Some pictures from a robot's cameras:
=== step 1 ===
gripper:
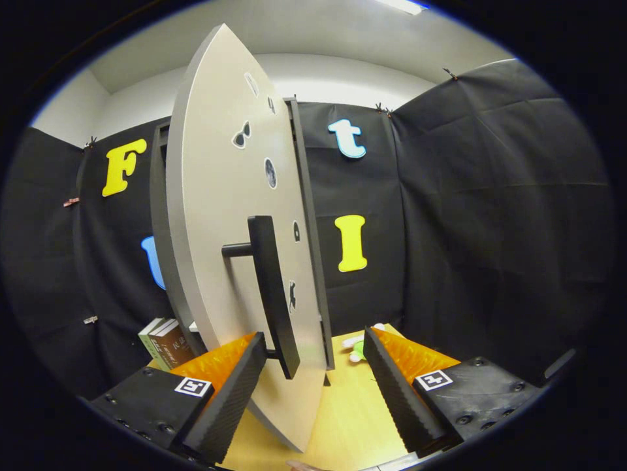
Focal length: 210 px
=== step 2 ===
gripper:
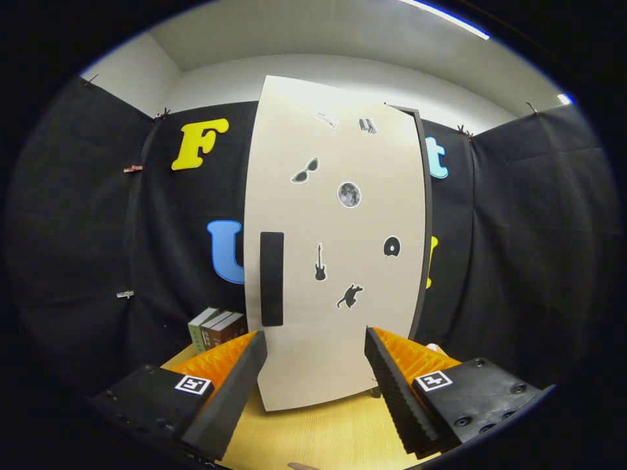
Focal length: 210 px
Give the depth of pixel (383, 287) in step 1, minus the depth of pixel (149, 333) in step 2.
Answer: 428 millimeters
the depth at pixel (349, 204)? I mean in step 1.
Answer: 1084 millimeters
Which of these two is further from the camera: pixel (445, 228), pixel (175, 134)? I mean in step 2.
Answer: pixel (445, 228)
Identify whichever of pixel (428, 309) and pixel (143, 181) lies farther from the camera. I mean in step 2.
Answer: pixel (428, 309)
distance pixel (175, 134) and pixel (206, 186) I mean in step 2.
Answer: 421 millimeters
